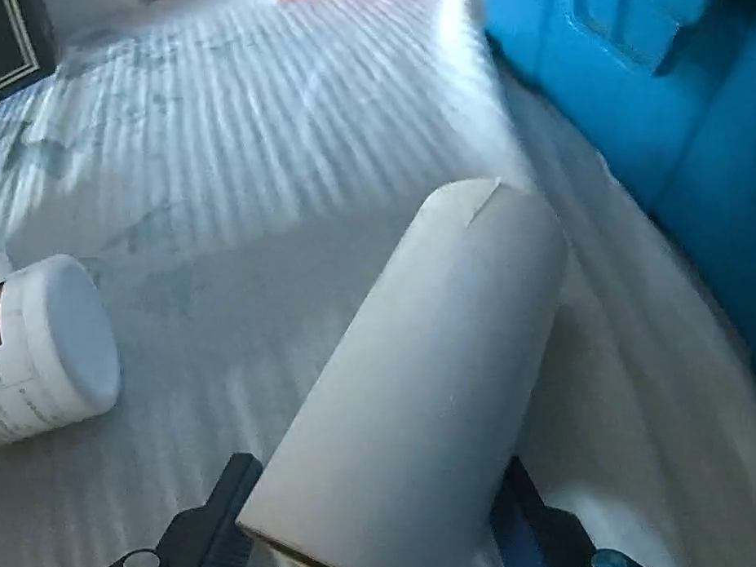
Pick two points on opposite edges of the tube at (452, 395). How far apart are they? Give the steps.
True size: about 4.2 cm
Edge pixels: (339, 342), (521, 428)
Size in pixels = sqrt((521 - 339)^2 + (428 - 342)^2) = 201 px
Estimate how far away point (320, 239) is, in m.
0.159
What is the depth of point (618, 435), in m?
0.118
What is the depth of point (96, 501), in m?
0.109
